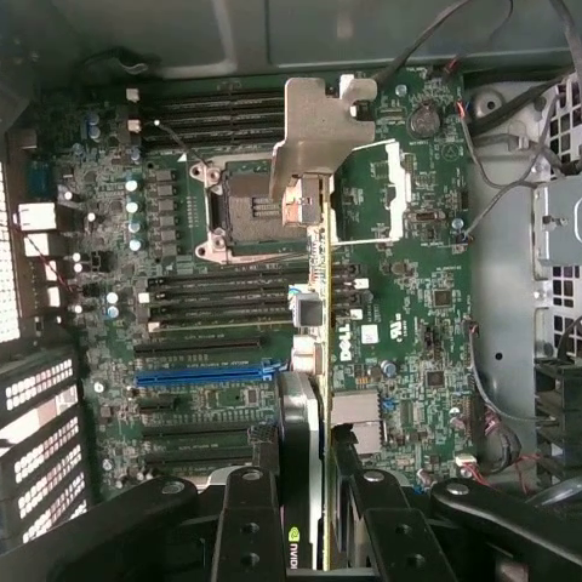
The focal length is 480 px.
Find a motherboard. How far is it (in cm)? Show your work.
Location: (190, 279)
Edges: (70, 294), (468, 273)
Size in pixels = √((468 − 70)² + (294 − 273)²) = 399 px
Actual size ≈ 28.5 cm
Distance from the camera = focal length × actual size / size in pixels = 480 × 28.5 / 399 = 34.3 cm
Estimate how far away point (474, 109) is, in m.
0.348
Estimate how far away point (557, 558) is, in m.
0.079
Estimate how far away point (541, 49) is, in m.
0.322
